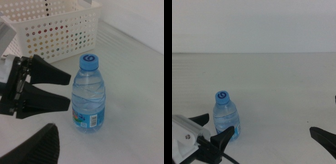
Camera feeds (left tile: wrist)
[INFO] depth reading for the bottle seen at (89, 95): 0.351 meters.
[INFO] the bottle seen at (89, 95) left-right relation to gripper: Left.
